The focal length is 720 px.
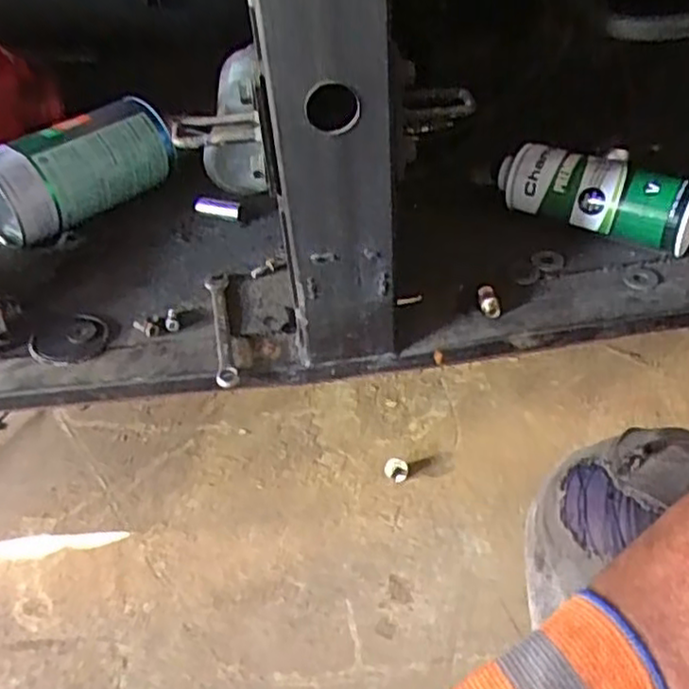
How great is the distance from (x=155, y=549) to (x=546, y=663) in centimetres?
65.8

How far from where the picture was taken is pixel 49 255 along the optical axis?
0.630 metres

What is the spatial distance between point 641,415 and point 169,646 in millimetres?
672

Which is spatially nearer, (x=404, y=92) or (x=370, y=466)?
(x=404, y=92)

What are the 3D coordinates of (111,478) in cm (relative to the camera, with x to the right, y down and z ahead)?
(-30.0, 17.3, 94.9)

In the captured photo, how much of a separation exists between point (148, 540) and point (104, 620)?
0.333ft

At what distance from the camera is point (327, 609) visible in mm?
811

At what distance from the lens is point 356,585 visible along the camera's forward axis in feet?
2.717

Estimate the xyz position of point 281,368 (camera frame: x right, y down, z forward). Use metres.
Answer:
(-0.049, 0.018, 0.559)

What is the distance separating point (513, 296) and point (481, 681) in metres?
0.345

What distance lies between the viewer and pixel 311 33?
1.205 feet

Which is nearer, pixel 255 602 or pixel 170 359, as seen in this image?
pixel 170 359

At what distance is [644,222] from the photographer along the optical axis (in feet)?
1.938

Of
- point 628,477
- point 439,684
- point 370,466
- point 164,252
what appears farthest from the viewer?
point 370,466

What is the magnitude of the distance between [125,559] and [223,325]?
423 mm

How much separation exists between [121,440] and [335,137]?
2.320 ft

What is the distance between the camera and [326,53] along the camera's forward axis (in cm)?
37.3

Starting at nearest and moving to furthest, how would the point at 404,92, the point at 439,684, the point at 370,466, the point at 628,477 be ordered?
the point at 628,477 < the point at 404,92 < the point at 439,684 < the point at 370,466

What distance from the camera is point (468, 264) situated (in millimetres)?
605

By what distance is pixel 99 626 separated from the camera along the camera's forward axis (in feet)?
2.649

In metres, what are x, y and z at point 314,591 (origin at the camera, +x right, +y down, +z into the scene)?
(-0.034, 0.280, 0.827)

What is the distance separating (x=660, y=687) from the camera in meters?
0.288

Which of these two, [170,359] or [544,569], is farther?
[170,359]
